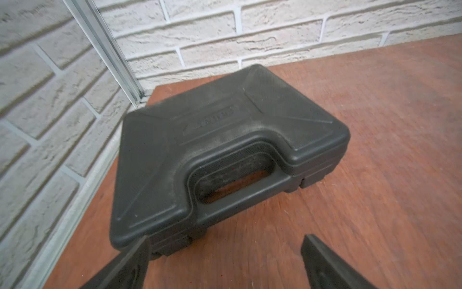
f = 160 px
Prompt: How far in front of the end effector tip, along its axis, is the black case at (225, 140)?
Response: Roughly 3.8in

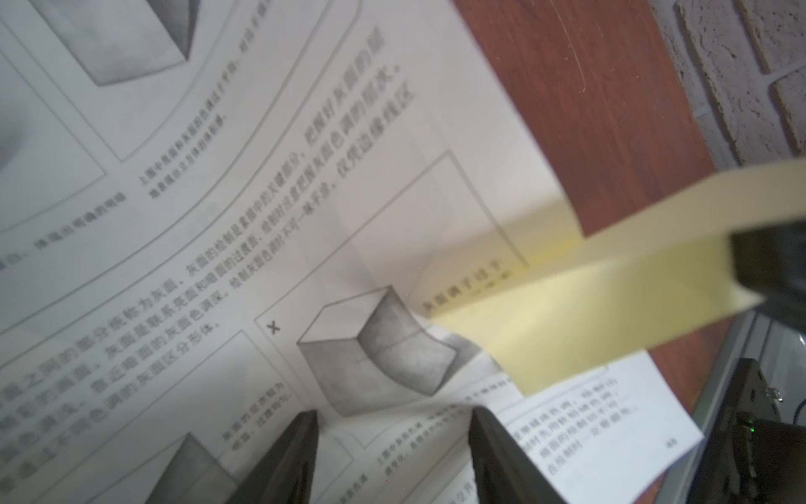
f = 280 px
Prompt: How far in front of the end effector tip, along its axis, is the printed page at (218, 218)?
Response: Roughly 0.8in

